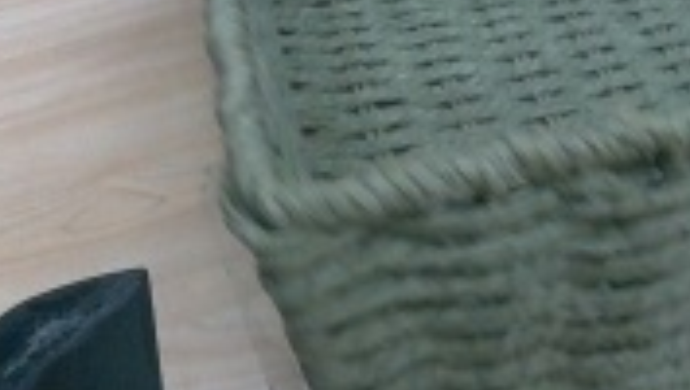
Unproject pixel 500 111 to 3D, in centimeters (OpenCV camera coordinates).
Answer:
(5.3, -2.8, 28.3)

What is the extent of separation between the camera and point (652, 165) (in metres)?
0.128

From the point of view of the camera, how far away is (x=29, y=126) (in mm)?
316

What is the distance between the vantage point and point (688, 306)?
153 millimetres

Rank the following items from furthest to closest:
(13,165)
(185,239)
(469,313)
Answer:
(13,165)
(185,239)
(469,313)

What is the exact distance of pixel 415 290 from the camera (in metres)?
0.137

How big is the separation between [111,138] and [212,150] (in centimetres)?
3.6

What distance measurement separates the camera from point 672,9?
30.8 centimetres

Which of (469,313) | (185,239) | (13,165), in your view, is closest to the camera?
(469,313)

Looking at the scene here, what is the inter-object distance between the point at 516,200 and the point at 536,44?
0.188 metres

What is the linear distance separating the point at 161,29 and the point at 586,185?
0.246 metres

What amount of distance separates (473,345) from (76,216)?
0.175 m

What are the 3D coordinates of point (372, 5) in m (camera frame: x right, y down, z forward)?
(0.012, -0.070, 0.328)

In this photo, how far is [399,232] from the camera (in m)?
0.129

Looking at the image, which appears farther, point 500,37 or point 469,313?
point 500,37

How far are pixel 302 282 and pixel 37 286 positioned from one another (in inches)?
6.37

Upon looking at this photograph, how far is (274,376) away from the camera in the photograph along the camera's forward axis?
0.773 ft

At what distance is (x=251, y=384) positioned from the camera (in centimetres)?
23.5

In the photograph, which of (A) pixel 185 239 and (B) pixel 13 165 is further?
(B) pixel 13 165

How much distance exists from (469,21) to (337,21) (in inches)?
1.91

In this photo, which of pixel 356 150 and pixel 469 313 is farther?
pixel 356 150

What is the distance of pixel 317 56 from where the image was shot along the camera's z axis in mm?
312

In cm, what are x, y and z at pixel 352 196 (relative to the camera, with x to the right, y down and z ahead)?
(0.2, 0.0, 12.5)
